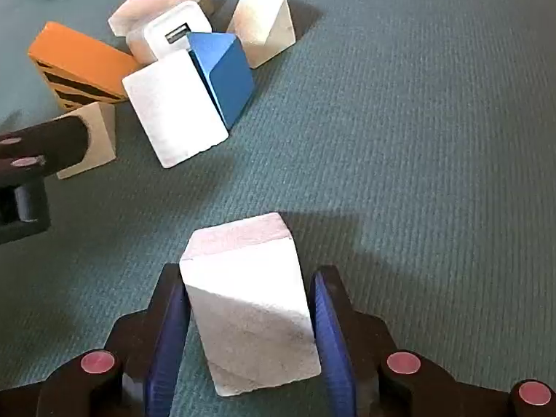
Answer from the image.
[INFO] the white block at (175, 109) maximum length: 4.1 centimeters
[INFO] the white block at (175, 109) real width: 2.9 centimeters
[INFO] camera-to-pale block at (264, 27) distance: 20.2 centimeters
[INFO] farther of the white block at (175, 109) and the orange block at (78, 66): the orange block
